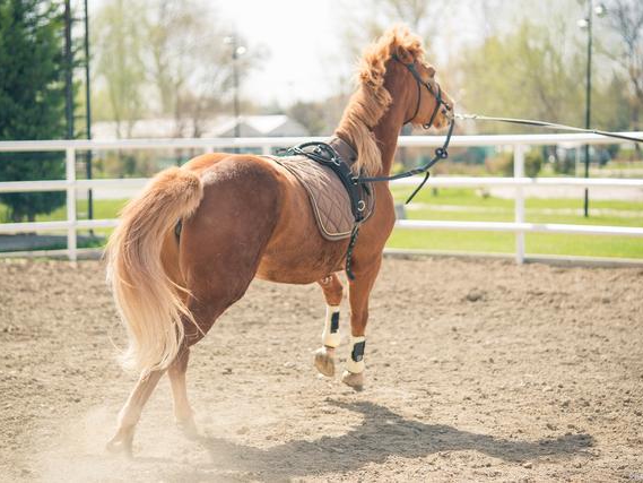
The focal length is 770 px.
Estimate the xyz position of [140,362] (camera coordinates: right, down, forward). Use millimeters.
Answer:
(-905, 605, 3870)

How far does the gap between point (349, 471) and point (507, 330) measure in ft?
11.4

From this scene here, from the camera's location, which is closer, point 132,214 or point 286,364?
point 132,214

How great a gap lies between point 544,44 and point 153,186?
28194 millimetres

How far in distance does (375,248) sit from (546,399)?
149cm

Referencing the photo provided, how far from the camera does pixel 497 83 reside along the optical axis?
31.4m

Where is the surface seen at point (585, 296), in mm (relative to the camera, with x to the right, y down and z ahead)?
(2718, 569, 7947)

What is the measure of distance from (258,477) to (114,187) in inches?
289

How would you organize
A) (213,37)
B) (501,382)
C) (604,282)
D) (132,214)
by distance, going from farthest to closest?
(213,37) > (604,282) > (501,382) > (132,214)

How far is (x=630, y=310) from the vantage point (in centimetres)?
743

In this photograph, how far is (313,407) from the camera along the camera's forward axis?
4.94 meters

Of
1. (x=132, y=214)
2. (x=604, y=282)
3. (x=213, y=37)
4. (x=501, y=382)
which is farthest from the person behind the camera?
(x=213, y=37)

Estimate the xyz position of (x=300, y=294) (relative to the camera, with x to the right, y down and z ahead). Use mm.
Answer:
(-238, 588, 8563)

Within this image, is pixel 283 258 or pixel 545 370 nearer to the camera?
pixel 283 258

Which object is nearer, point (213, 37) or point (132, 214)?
point (132, 214)

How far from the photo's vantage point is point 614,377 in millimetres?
5475

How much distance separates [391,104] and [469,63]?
29803mm

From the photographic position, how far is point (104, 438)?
4.28 metres

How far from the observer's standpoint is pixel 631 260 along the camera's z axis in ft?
30.3

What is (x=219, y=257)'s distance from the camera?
4094 mm

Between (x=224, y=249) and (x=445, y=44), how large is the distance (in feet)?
108

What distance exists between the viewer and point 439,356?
20.1 ft

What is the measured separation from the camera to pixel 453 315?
7.57 metres
